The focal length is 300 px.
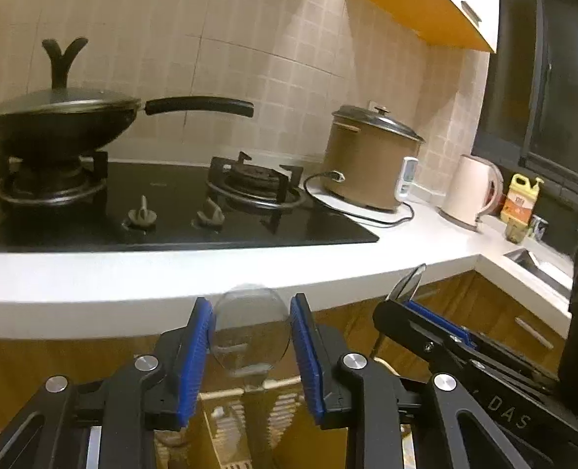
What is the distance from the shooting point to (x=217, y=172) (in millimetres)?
588

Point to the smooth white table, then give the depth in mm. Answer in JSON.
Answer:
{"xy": [103, 294], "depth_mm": 244}

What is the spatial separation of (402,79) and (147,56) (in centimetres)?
97.3

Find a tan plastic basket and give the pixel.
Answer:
(223, 450)

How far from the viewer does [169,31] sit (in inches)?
24.02

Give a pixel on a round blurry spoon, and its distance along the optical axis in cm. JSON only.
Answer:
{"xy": [249, 328], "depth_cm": 12.0}

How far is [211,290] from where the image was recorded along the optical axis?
0.30 m

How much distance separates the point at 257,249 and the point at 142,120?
53.9 cm

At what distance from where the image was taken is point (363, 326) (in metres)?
0.54

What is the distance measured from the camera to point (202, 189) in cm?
57.4

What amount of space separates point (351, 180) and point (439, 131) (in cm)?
66.4

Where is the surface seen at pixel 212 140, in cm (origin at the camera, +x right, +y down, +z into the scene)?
(-21.3, -26.9, 82.0)

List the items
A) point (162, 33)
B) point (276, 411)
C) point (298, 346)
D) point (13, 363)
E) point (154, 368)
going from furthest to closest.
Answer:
1. point (162, 33)
2. point (13, 363)
3. point (276, 411)
4. point (298, 346)
5. point (154, 368)

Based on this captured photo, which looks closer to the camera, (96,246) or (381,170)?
(96,246)

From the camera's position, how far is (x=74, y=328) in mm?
228

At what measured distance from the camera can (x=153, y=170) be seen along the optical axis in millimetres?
614

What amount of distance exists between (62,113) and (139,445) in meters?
0.40

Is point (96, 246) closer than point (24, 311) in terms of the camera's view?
No

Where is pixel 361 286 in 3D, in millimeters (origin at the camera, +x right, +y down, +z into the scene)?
(106, 75, 431)

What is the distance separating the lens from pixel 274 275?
14.33 inches
